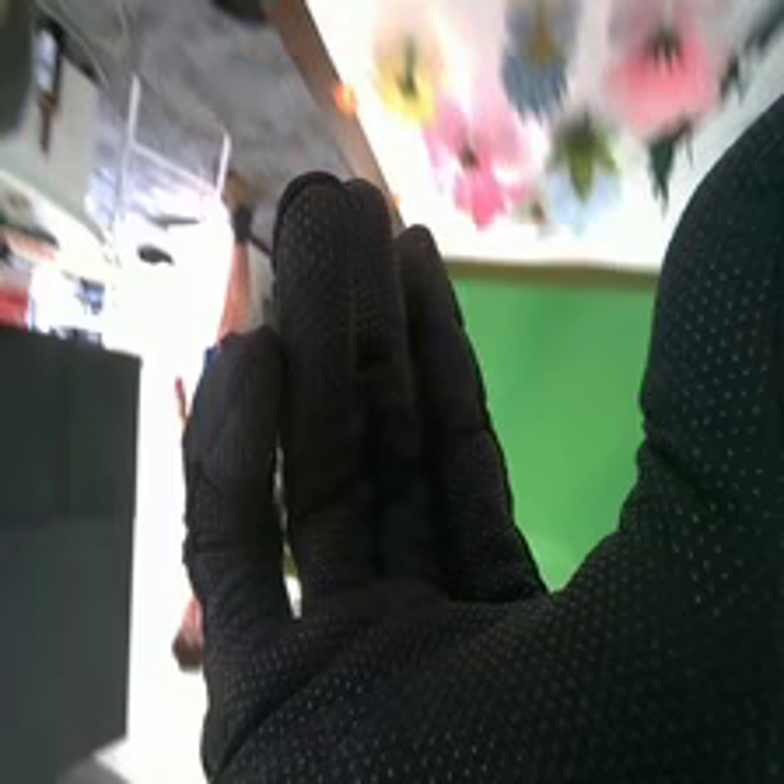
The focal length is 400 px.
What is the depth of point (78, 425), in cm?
58.1
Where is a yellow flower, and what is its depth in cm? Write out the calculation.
Position in the image: (407, 75)
Endpoints: (379, 80), (439, 80)
Apparent size = 439 - 379 = 60 px
Actual size ≈ 3.6 cm
Depth = focal length × actual size / apparent size = 400 × 3.6 / 60 = 24.0 cm
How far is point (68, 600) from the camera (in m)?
0.558
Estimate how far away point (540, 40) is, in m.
0.200
